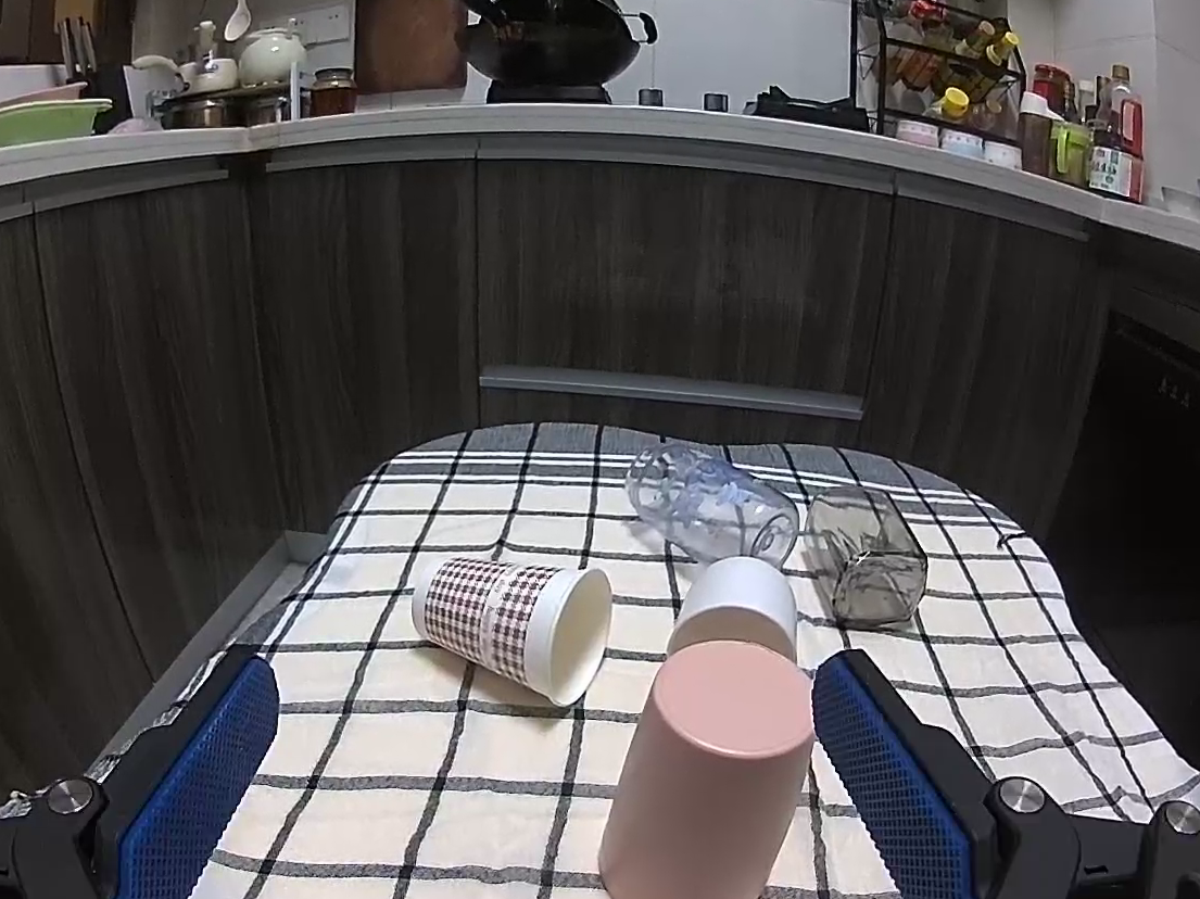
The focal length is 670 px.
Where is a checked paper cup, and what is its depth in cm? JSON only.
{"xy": [515, 625], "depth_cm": 31.3}
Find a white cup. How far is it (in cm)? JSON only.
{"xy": [734, 609], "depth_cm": 30.6}
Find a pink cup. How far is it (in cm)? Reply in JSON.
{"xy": [705, 802], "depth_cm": 18.4}
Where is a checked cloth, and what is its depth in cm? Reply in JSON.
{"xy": [390, 819], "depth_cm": 26.1}
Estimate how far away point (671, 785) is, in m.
0.19
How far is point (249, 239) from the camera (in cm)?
93.9
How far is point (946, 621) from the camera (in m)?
0.39
